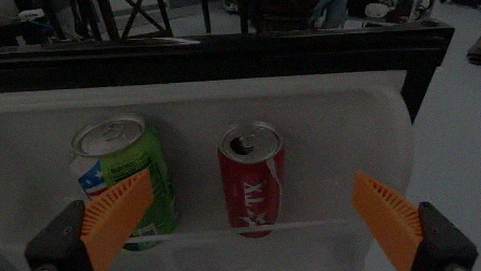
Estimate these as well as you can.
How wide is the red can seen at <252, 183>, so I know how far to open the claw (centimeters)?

5.1

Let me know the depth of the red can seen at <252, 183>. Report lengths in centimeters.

20.1

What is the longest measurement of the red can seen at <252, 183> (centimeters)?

9.3

